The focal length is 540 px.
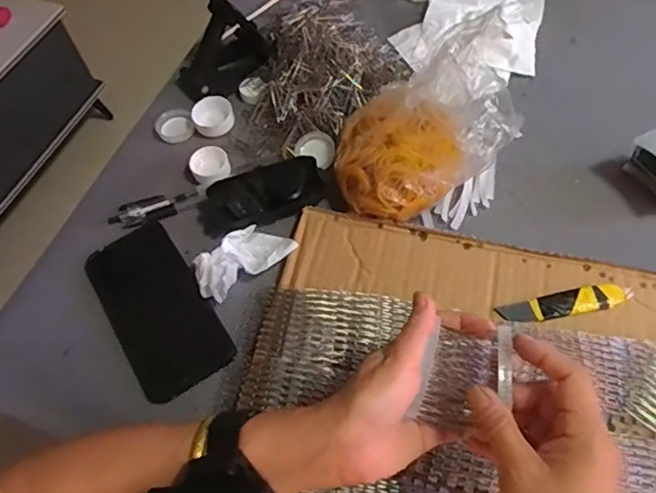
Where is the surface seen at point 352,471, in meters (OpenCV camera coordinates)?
(0.014, 0.130, 0.314)

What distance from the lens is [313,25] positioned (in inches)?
23.08

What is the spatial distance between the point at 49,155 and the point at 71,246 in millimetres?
1050

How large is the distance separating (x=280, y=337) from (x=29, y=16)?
1.216 m

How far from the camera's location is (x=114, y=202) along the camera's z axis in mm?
550

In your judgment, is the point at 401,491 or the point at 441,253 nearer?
the point at 401,491

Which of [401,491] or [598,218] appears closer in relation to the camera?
[401,491]

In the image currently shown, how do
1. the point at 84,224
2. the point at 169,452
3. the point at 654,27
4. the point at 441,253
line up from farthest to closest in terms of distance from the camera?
the point at 654,27 → the point at 84,224 → the point at 441,253 → the point at 169,452

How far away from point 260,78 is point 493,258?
32.3cm

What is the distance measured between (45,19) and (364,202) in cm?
114.3

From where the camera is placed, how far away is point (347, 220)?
1.663 ft

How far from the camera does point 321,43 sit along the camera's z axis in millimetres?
572

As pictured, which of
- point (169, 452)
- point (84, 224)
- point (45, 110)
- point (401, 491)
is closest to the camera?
point (169, 452)

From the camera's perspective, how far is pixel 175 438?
0.328 metres

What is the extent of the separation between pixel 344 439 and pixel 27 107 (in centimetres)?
129.6

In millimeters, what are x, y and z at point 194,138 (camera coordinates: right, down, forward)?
(-145, -117, 588)

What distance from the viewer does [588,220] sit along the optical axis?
517mm

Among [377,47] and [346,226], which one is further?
[377,47]

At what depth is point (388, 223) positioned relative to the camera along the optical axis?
1.659 feet

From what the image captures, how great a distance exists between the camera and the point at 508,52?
62.0cm

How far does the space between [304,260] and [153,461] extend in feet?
0.725

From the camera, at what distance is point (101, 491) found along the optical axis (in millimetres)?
313

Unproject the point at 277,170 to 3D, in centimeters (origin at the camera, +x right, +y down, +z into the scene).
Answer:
(-5.0, -7.5, 53.5)
